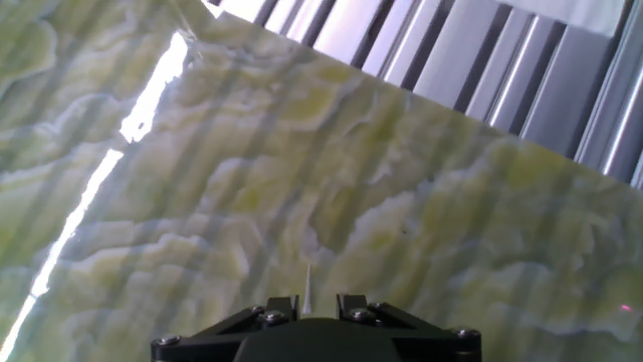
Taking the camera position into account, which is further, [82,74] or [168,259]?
[82,74]

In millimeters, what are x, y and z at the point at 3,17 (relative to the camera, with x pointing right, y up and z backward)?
(-249, 123, -351)

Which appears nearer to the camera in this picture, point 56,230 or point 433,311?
point 433,311

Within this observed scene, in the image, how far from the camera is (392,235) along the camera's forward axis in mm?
301

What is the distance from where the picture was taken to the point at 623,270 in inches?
11.35

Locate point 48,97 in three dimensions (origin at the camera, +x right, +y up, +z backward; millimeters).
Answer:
(-203, 58, -335)

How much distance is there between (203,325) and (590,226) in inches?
10.18

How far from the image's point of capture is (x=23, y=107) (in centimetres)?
33.4

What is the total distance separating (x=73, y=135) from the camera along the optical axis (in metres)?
0.33

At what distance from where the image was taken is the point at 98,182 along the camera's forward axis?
31.9 centimetres

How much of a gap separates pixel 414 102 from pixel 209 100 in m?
0.15

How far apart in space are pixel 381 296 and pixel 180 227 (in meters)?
0.14

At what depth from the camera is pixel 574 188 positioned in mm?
301

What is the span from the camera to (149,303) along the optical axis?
0.985 feet

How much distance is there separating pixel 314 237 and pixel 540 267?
146 mm

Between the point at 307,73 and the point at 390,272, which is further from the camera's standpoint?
the point at 307,73

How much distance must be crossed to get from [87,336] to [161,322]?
4.9cm

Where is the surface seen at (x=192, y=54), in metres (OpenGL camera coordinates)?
(-0.098, 0.090, -0.336)

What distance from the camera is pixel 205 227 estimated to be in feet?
1.01

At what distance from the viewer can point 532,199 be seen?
30.1 centimetres

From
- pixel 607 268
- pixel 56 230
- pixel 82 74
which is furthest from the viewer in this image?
pixel 82 74

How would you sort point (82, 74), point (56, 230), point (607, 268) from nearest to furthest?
point (607, 268)
point (56, 230)
point (82, 74)

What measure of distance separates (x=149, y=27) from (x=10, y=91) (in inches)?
4.42
